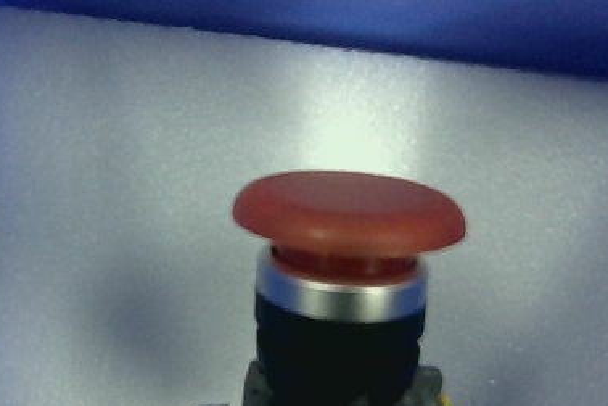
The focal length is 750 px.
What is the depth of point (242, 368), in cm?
17.9
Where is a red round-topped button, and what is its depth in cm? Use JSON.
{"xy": [335, 224], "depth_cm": 12.8}
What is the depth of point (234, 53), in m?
0.16
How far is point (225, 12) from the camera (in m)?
0.16
